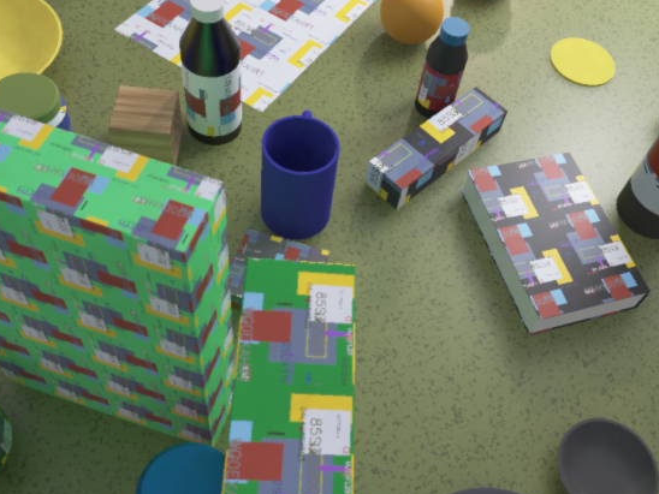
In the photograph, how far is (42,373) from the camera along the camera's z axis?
1.986ft

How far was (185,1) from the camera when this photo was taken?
0.93 meters

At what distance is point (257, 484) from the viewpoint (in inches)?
12.52

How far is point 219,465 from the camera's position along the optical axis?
0.50m

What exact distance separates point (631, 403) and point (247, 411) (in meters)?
0.48

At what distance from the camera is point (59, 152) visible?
405 millimetres

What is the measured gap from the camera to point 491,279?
749 millimetres

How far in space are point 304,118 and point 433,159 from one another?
6.14 inches

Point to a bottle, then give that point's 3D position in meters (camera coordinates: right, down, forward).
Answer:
(443, 67), at (0.123, -0.193, 0.798)

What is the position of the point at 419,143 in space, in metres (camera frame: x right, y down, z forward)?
(0.096, -0.111, 0.793)

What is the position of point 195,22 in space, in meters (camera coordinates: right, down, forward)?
(-0.123, -0.208, 0.701)

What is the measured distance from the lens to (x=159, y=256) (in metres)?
0.39

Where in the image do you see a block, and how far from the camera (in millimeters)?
[147, 123], 745 millimeters

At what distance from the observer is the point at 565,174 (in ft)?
2.59
